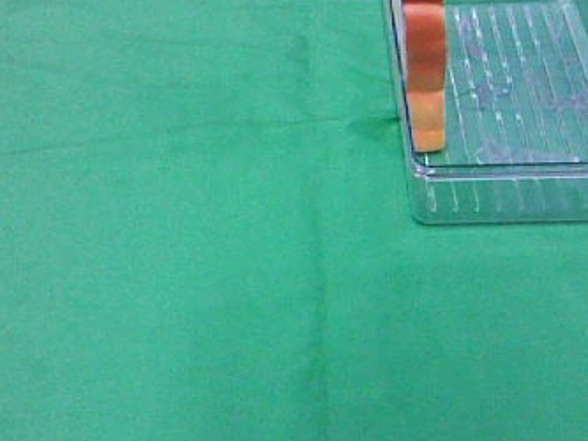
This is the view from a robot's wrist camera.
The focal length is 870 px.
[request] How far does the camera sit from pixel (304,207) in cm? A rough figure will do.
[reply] About 45 cm
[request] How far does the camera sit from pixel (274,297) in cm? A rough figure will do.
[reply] About 42 cm
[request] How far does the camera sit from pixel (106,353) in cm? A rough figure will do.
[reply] About 41 cm
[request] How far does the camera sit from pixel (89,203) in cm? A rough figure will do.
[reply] About 46 cm
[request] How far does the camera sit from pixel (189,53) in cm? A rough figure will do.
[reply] About 53 cm
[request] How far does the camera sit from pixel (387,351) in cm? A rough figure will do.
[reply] About 40 cm
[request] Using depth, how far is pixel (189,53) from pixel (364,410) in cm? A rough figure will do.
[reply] About 25 cm
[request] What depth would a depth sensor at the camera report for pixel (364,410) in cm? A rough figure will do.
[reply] About 39 cm
